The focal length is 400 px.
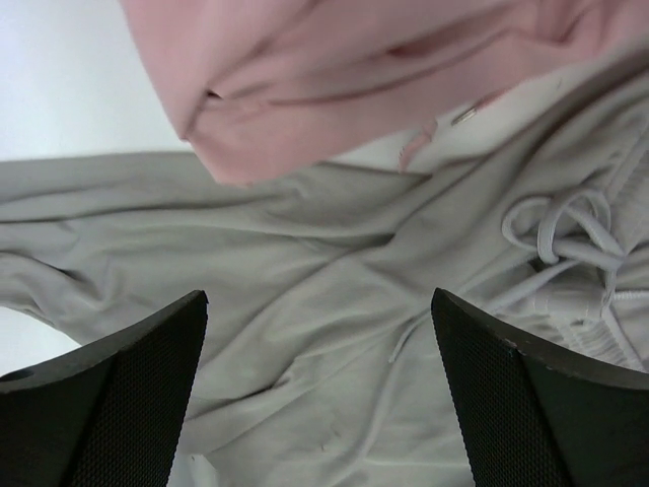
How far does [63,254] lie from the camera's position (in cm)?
39.0

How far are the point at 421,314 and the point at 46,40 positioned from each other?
40.7 cm

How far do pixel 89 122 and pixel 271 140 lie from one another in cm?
27.3

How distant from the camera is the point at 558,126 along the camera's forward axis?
0.820 feet

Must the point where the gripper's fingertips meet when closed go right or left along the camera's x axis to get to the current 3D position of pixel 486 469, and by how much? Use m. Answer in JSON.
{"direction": "right", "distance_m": 0.045}

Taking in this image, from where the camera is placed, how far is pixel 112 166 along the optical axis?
1.171ft

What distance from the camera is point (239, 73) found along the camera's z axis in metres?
0.142

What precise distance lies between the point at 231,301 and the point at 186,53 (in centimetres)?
23.0

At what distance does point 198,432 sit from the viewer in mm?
358

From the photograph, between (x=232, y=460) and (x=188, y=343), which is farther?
(x=232, y=460)

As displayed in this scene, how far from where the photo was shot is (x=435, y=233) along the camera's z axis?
0.926 feet

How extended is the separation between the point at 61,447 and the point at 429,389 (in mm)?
279

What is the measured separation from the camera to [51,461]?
0.065 metres

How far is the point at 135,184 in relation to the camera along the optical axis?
0.352m

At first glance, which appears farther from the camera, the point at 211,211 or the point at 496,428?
the point at 211,211

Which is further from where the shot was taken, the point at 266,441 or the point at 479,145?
the point at 266,441

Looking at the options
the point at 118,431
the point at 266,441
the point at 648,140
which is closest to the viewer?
the point at 118,431

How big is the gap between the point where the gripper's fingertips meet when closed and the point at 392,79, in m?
0.089

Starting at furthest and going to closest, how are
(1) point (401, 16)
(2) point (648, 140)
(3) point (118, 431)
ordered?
(2) point (648, 140)
(1) point (401, 16)
(3) point (118, 431)

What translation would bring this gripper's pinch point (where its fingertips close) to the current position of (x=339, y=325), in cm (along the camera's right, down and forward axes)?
(1.5, 4.3, 16.7)

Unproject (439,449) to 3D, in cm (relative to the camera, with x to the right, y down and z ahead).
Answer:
(9.2, 16.1, 30.8)

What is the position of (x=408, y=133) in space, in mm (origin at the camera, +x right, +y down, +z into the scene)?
(60, -78, 278)

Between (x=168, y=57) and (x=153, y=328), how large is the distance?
109 mm

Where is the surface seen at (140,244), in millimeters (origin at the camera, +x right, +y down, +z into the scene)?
(-166, 0, 360)

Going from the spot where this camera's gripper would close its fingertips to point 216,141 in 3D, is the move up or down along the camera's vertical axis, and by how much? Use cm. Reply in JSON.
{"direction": "up", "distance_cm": 6.7}

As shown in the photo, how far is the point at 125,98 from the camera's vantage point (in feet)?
1.120

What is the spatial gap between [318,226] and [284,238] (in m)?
0.031
